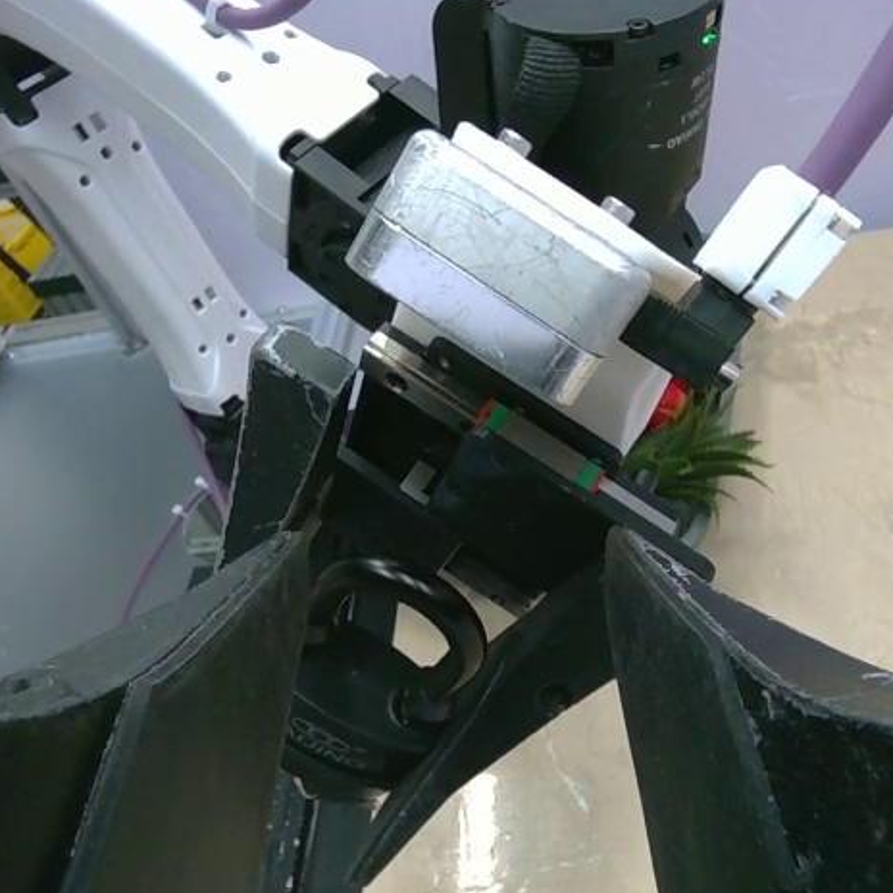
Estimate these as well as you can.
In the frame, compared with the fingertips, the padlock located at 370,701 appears lower.
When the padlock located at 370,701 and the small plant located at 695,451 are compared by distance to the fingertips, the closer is the padlock.
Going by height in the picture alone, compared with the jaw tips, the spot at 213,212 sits higher.
